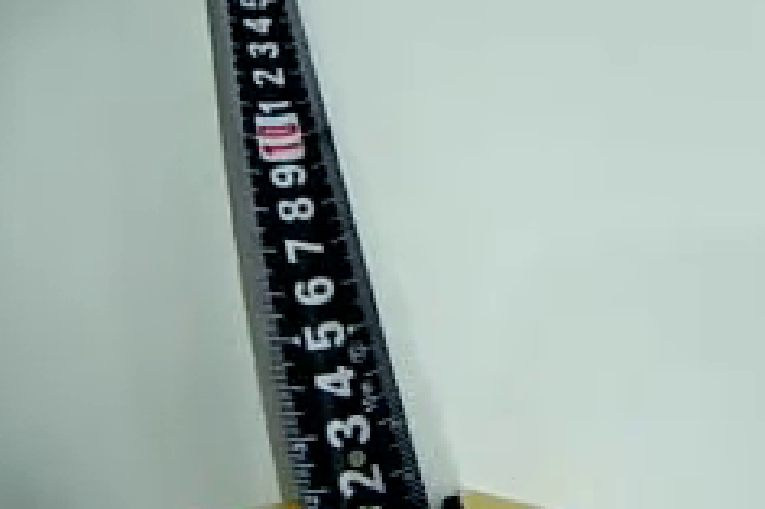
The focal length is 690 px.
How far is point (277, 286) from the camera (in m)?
0.141
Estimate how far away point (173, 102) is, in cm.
18.3
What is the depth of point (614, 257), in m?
0.151
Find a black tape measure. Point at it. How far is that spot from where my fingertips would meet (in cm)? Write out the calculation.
Where the fingertips would meet: pixel (381, 498), depth: about 12.5 cm
Black tape measure: pixel (338, 416), depth: about 12.4 cm
Ahead = object depth - fingertip depth = 12.4 - 12.5 = -0.1 cm
Right of the fingertips: about -0.8 cm
Down from the fingertips: about -1.8 cm
Total distance = sqrt(ahead^2 + right^2 + down^2) = sqrt((-0.1)^2 + (-0.8)^2 + (-1.8)^2) = 2.0 cm
